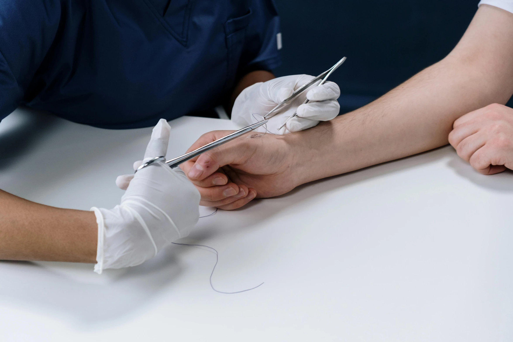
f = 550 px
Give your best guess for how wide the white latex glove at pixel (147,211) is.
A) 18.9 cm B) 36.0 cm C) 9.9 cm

C

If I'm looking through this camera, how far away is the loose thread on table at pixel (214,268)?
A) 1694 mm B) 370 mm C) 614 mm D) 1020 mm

C

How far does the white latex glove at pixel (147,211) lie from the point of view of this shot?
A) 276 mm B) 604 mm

B

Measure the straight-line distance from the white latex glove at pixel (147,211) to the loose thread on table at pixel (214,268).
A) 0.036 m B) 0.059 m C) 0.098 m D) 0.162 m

C

